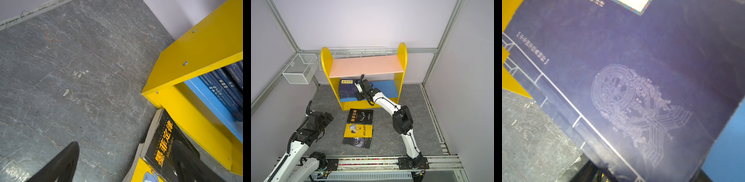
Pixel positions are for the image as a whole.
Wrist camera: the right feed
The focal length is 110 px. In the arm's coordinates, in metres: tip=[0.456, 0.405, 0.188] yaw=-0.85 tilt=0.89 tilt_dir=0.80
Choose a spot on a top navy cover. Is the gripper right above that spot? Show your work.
Top navy cover: at (651, 83)
Spot straight below the gripper: (638, 155)
Gap right in the picture: about 0.012 m
Gap up in the picture: about 0.041 m
Picture right, in the arm's axes = (cos(yaw), sin(yaw)) = (cos(-0.85), sin(-0.85)) = (0.660, -0.751)
Picture up, in the arm's axes = (-sin(yaw), cos(yaw)) = (0.751, 0.660)
Move = gap right * picture right + gap up * picture up = 0.012 * (0.660, -0.751) + 0.041 * (0.751, 0.660) = (0.039, 0.018) m
Goal = tip + move = (0.456, 0.405) + (0.039, 0.018) = (0.495, 0.423) m
Distance to move = sqrt(0.039^2 + 0.018^2) = 0.043 m
Lined up (within 0.02 m)? 0.043 >= 0.02, so no
